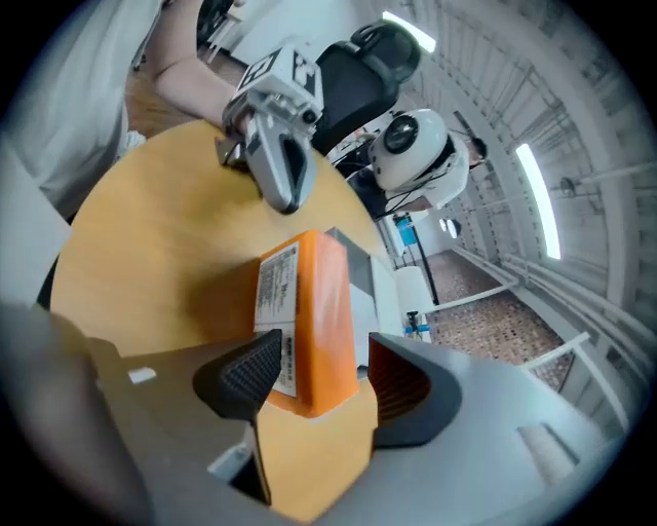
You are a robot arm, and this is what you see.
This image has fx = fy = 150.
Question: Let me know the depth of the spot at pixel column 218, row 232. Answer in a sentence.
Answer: The camera is separated from the spot at pixel column 218, row 232 by 15.1 cm.

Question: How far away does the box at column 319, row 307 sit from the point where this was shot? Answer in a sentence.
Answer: The camera sees the box at column 319, row 307 at a depth of 10.5 cm.

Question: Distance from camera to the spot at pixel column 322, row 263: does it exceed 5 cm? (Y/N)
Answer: Y

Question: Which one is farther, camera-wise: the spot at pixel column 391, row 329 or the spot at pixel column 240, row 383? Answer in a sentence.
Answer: In terms of distance to the camera, between the spot at pixel column 391, row 329 and the spot at pixel column 240, row 383 the larger belongs to the spot at pixel column 391, row 329.

